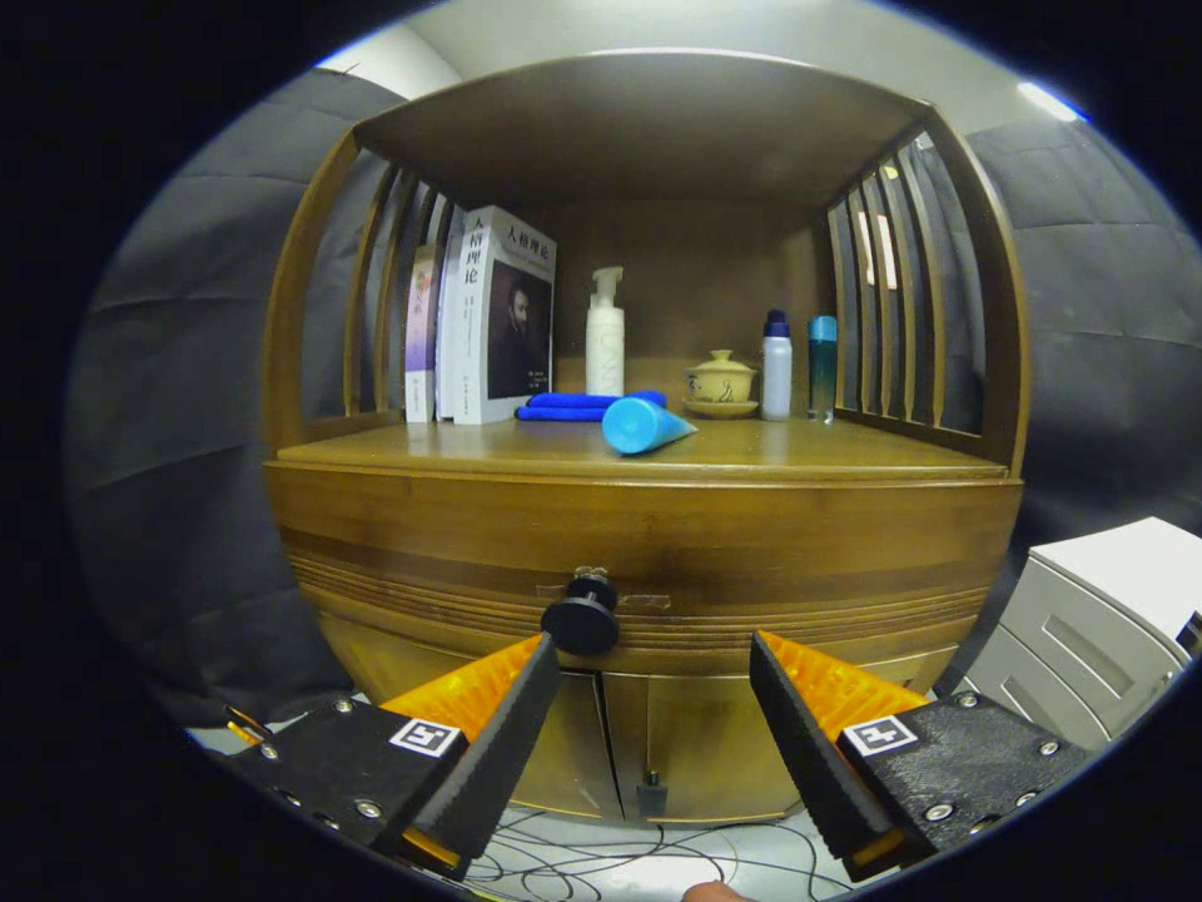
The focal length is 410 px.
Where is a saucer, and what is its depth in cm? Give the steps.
Pixel: (711, 409)
Edge pixels: (685, 408), (754, 410)
Apparent size = √((754 − 685)² + (410 − 408)²) = 69 px
Actual size ≈ 7.2 cm
Depth = focal length × actual size / apparent size = 410 × 7.2 / 69 = 42.8 cm
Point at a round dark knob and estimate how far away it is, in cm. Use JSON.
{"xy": [577, 618], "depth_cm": 17.0}
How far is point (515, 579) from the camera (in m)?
0.206
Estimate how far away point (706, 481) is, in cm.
19.0
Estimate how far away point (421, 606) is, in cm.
21.6
